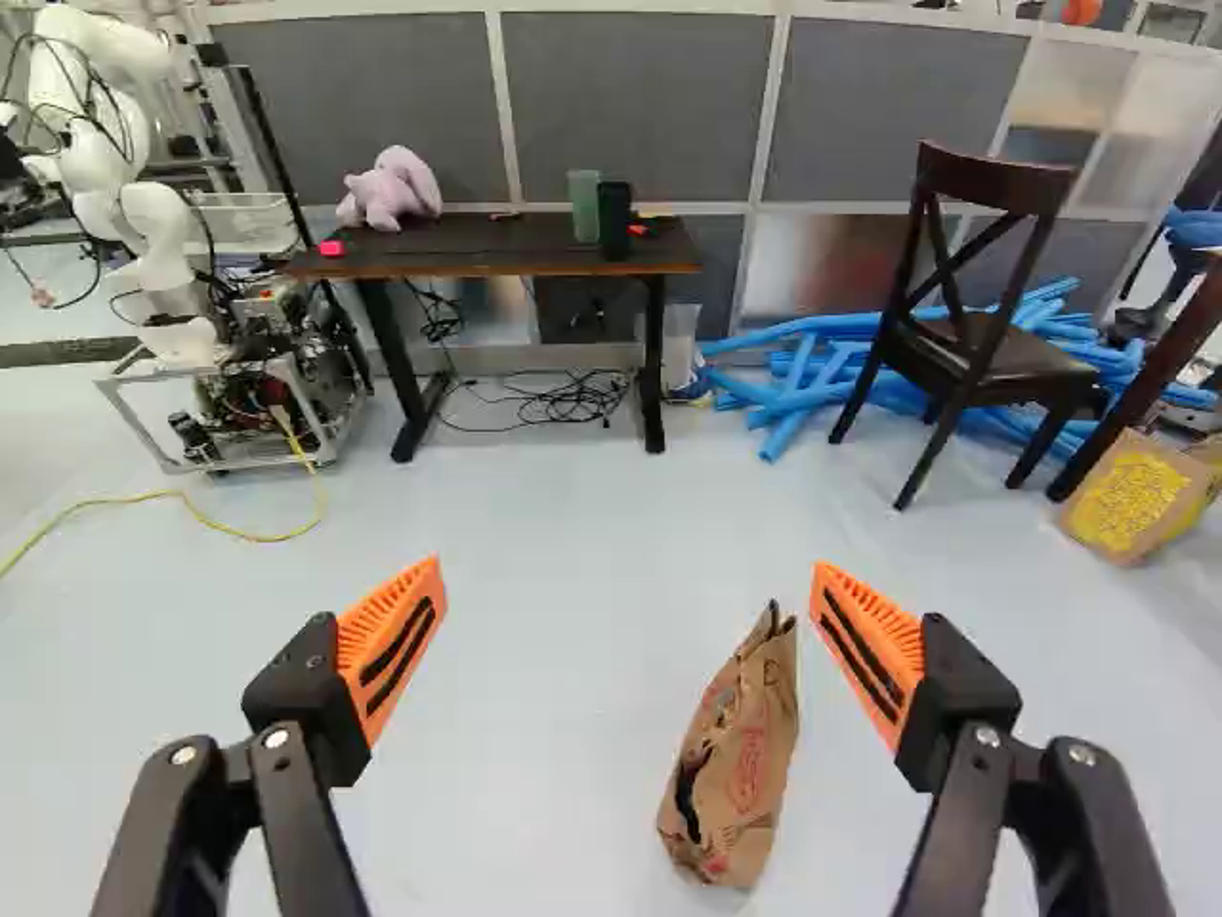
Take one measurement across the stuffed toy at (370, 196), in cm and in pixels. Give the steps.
Real size ≈ 32.1 cm
Edge pixels: (336, 209), (433, 175)
Size in pixels = √((433 - 336)² + (209 - 175)²) = 103 px
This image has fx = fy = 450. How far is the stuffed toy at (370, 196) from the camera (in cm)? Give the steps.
Depth = focal length · real size / size in pixels = 450 · 32.1 / 103 = 140.2 cm
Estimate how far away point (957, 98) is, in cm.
152.2
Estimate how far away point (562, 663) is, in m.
1.07
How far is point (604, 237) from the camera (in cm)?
121.9
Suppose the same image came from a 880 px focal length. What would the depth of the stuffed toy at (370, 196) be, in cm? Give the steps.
Depth = focal length · real size / size in pixels = 880 · 32.1 / 103 = 274.3 cm
